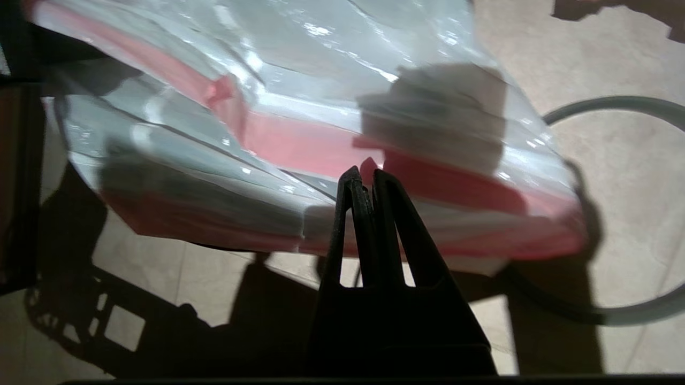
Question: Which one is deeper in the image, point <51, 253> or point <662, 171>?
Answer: Point <51, 253>.

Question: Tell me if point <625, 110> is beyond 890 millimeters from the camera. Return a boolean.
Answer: False

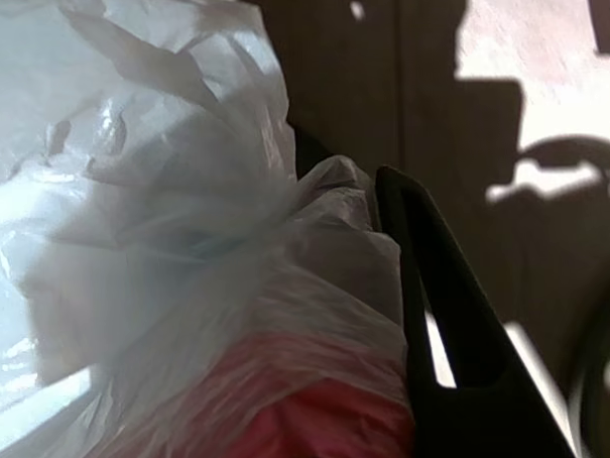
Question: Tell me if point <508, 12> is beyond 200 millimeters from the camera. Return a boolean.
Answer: True

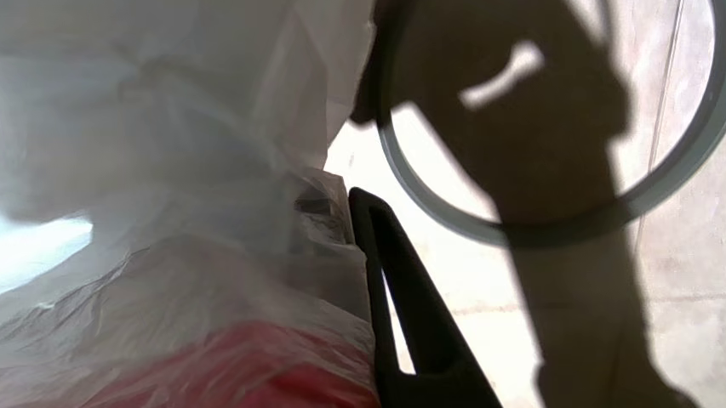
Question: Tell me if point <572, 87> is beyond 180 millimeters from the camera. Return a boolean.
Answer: True

